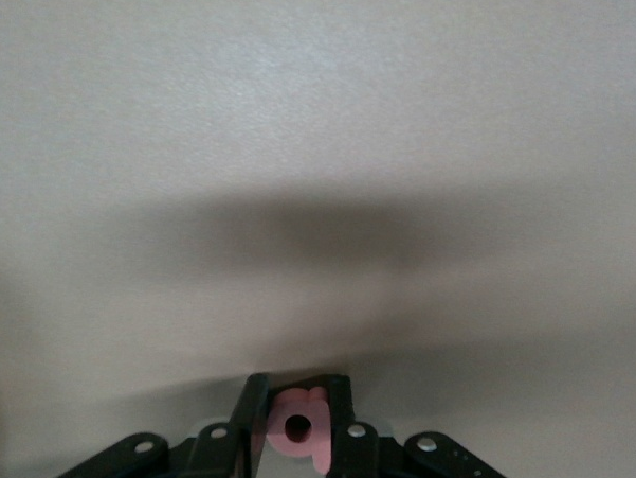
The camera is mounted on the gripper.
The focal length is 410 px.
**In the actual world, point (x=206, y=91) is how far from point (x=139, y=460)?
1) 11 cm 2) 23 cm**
1

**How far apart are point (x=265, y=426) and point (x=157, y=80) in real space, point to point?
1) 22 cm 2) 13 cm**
2

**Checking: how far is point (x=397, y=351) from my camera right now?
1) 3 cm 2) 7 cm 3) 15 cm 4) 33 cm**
3

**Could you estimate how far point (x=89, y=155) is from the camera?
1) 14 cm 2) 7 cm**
1

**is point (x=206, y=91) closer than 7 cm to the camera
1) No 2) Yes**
1

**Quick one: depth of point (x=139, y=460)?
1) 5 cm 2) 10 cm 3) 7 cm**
2

